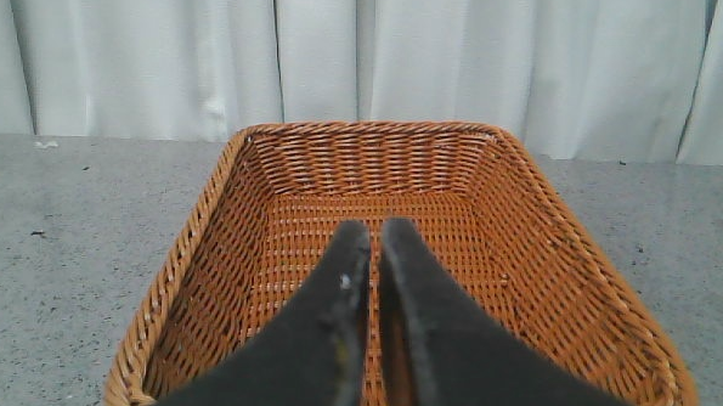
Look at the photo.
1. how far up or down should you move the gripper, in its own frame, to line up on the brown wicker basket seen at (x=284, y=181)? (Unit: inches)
down by 6
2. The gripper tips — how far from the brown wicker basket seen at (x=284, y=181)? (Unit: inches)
16
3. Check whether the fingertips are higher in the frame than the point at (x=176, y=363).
yes
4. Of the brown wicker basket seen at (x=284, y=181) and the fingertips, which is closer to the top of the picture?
the brown wicker basket seen at (x=284, y=181)
